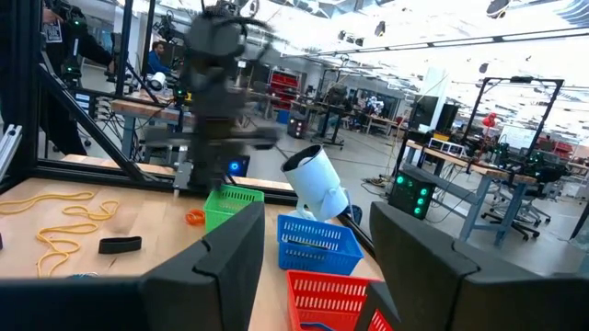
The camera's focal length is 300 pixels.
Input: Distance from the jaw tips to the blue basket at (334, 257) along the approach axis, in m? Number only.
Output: 0.326
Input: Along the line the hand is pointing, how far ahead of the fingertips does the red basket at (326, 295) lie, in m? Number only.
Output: 0.244
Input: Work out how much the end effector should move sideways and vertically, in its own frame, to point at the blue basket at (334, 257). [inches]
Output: right 2.3 and down 10.8
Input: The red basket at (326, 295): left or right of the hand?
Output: right
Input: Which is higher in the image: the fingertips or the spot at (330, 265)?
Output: the fingertips
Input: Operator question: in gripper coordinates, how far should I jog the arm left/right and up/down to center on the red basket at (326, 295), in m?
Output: right 0.037 and down 0.278
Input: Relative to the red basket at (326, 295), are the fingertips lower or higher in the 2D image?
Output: higher
